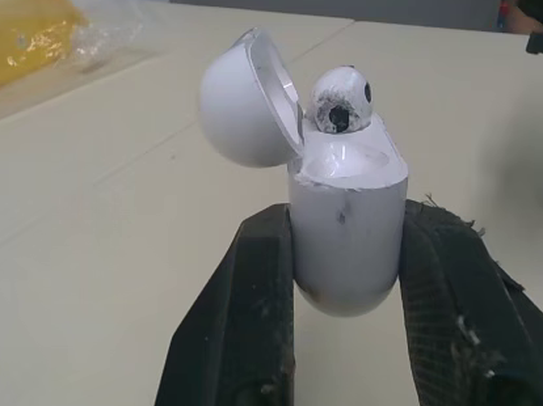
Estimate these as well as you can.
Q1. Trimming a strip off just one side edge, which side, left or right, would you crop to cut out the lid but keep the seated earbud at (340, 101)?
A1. Left.

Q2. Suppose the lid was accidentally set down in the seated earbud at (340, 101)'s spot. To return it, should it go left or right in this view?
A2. Left.

